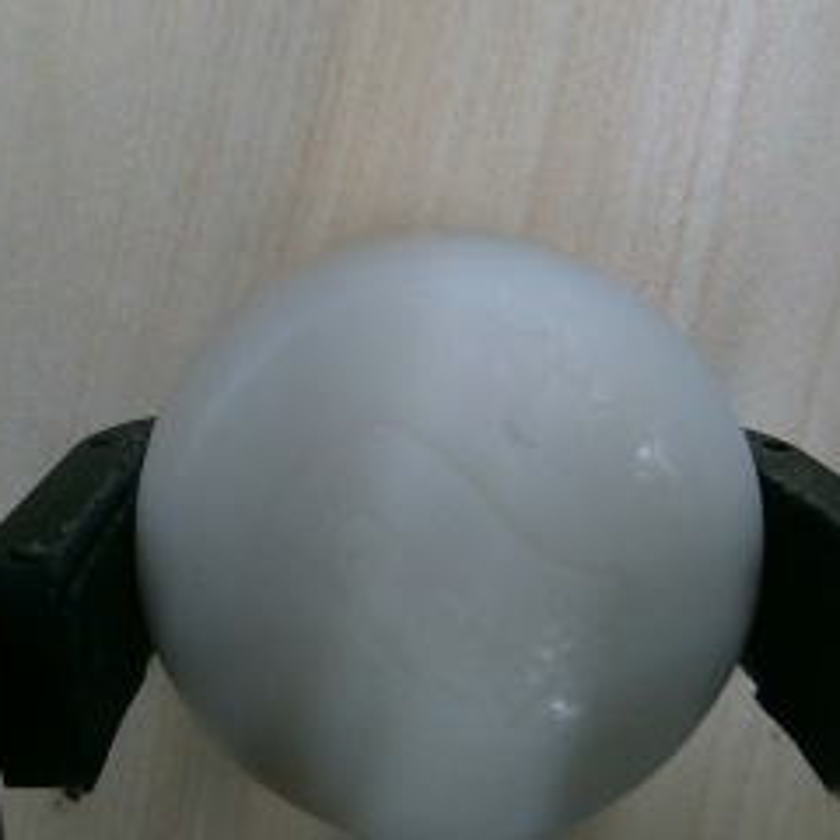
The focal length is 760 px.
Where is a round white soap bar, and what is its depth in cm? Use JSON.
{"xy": [449, 509], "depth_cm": 6.7}
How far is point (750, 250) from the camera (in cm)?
10.4
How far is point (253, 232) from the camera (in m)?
0.106
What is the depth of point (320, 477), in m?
0.068
